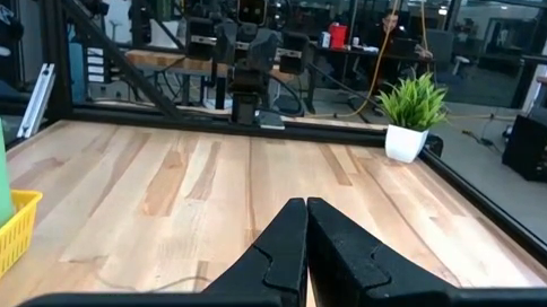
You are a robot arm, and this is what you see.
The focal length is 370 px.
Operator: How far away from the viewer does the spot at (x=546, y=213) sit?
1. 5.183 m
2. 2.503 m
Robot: 2
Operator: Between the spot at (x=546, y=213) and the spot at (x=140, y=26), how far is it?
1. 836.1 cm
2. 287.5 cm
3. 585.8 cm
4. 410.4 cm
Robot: 2
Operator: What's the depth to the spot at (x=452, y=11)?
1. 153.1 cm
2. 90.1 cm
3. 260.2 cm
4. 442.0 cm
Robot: 4
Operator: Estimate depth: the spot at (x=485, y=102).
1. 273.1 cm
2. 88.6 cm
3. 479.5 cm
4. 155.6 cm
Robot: 3
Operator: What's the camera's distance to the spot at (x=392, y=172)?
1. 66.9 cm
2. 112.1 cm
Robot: 1
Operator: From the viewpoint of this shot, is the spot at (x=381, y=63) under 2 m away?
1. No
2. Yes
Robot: 1
